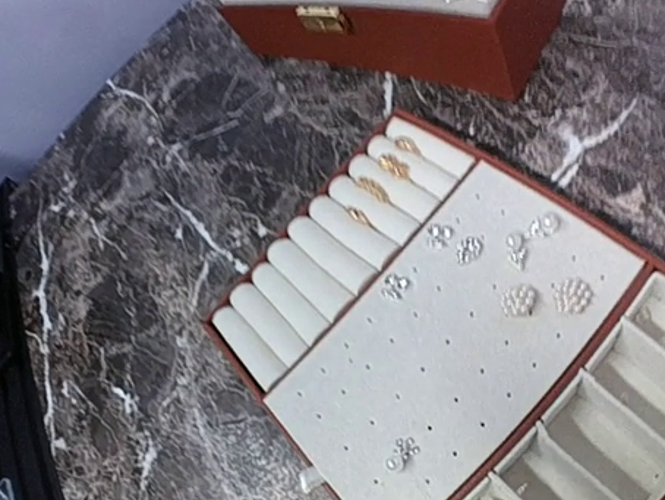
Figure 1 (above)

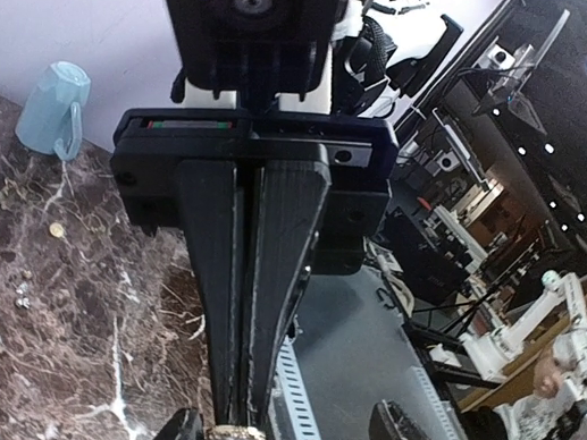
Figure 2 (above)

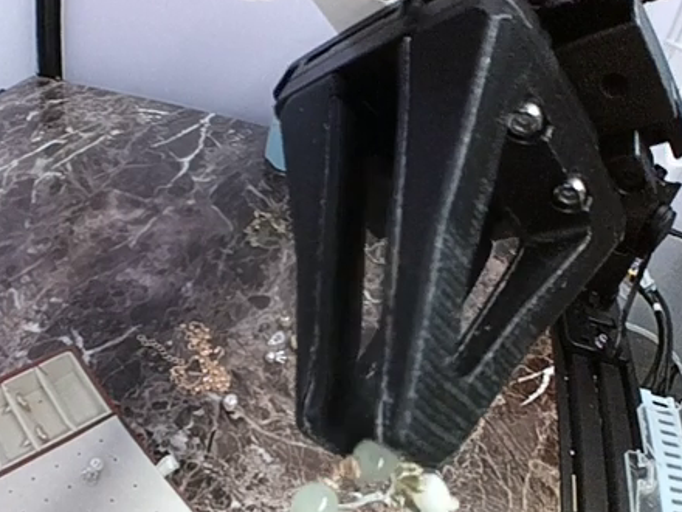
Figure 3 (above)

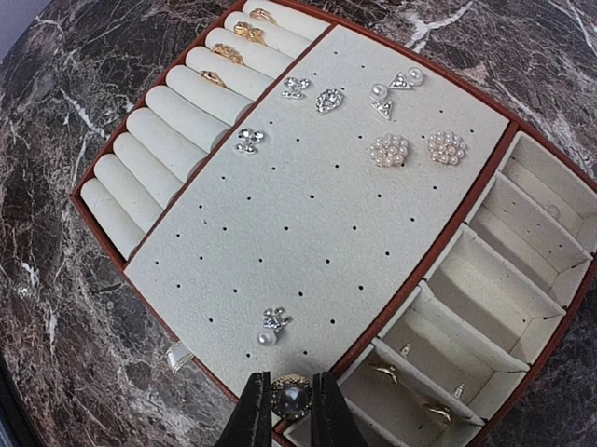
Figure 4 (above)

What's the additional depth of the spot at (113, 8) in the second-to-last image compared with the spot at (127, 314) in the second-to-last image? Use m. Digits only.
0.297
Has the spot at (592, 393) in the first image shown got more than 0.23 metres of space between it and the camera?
Nope.
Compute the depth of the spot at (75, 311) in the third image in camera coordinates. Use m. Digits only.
0.346
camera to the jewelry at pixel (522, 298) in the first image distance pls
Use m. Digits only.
0.184
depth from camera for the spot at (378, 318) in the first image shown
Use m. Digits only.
0.210
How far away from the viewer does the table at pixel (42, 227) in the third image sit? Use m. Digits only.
0.406
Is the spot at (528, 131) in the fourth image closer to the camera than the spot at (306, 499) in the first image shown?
Yep.
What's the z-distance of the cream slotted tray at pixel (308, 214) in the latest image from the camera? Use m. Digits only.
0.112
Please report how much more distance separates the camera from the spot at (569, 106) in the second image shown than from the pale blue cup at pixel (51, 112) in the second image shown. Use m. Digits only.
2.804
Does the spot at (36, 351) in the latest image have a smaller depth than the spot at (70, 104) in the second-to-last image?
Yep.
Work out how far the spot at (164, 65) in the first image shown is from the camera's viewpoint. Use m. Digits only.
0.465
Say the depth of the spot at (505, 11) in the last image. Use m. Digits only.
0.133
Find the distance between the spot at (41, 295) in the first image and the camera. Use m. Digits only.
0.385
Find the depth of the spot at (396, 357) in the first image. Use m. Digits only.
0.199
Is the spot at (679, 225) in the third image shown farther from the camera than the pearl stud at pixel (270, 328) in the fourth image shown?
Yep.
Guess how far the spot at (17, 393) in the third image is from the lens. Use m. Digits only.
0.260
